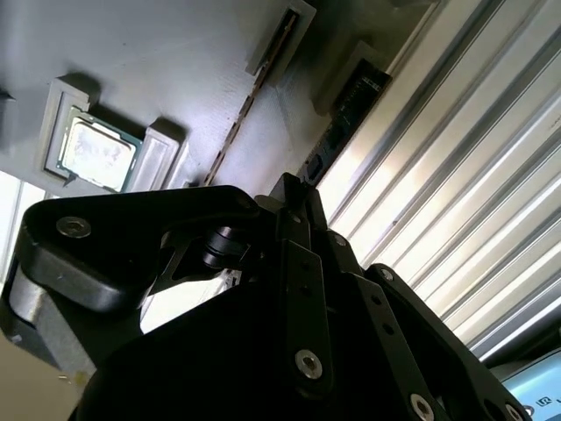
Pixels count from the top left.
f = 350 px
Could you estimate how far the tray at column 176, row 53 is from the camera, in cm? Leave out the unit.
16.5
The tray at column 176, row 53 and pixel column 69, row 188: distance, in cm? Leave out the unit.
10.3
Which has the lower depth value, pixel column 394, row 29 or pixel column 527, row 351?
pixel column 394, row 29
